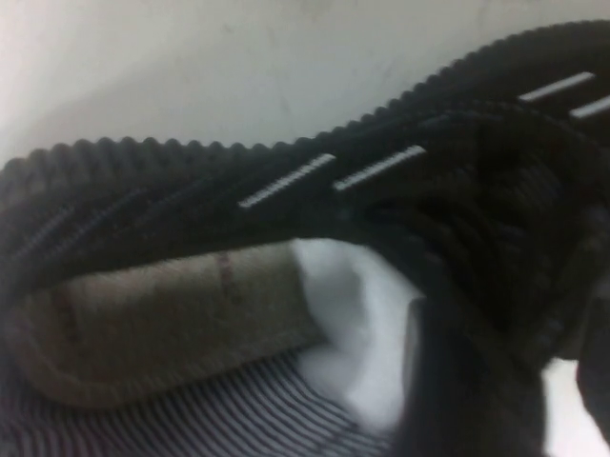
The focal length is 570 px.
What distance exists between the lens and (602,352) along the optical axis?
0.11 meters

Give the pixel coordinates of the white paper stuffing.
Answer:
(357,315)

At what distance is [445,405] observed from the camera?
8.5 centimetres
